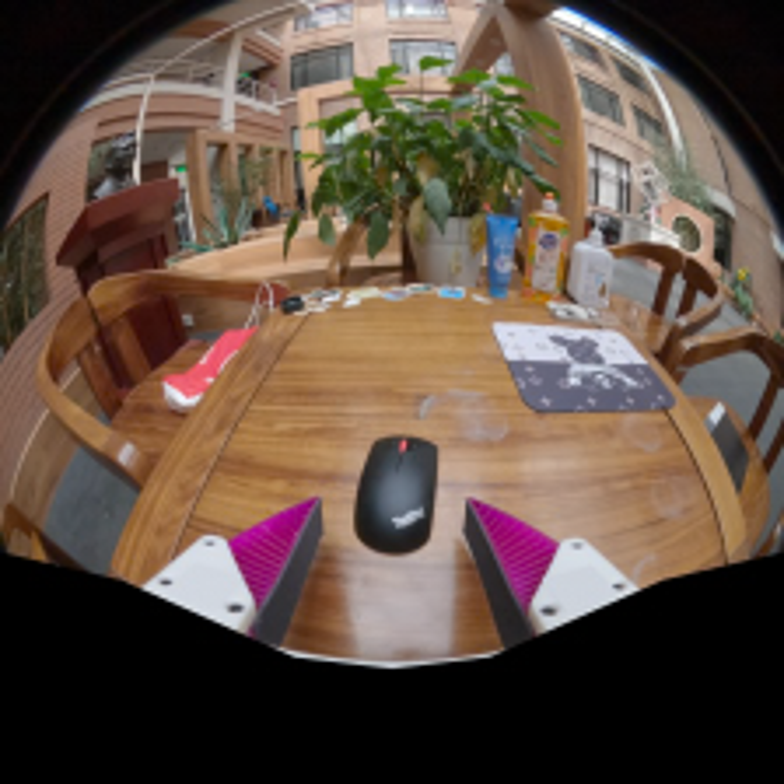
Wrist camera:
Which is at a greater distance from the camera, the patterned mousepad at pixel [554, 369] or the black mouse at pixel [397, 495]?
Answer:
the patterned mousepad
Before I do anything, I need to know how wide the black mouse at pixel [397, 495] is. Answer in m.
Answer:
about 0.054 m
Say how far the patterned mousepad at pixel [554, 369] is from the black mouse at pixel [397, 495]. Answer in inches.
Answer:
about 10.7 in
